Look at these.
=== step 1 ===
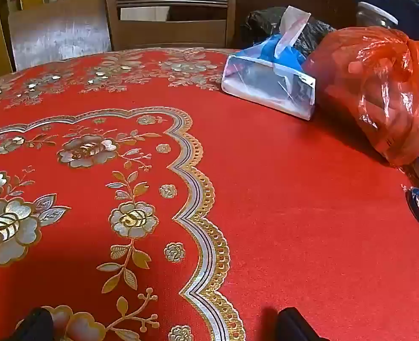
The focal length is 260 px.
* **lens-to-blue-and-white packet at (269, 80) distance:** 259 millimetres
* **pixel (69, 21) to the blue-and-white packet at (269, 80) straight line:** 734 millimetres
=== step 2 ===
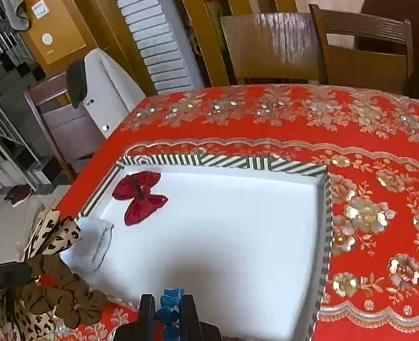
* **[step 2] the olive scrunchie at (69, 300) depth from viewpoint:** 156 millimetres
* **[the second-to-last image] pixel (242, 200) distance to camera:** 162 millimetres
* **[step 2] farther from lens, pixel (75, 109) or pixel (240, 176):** Pixel (75, 109)
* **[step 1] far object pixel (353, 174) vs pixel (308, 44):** Pixel (308, 44)
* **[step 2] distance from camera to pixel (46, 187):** 1967 millimetres
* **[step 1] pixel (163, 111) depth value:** 233 millimetres
